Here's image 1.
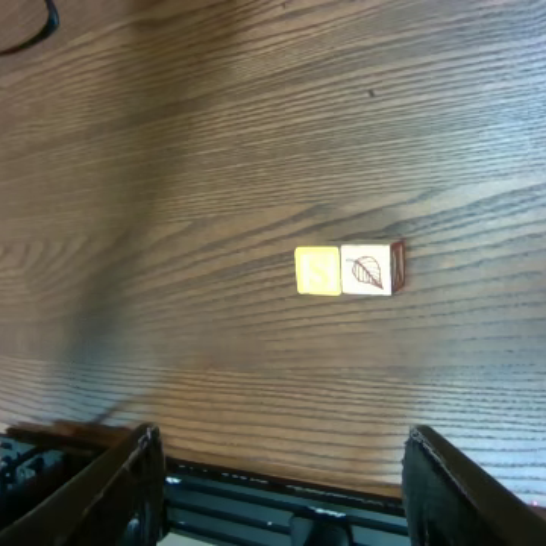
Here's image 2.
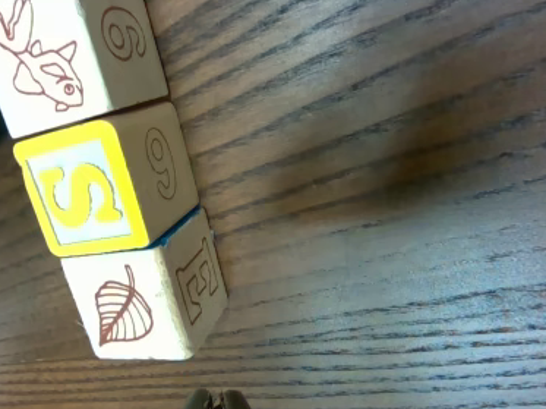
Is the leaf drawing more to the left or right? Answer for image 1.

Right

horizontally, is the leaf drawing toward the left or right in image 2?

Left

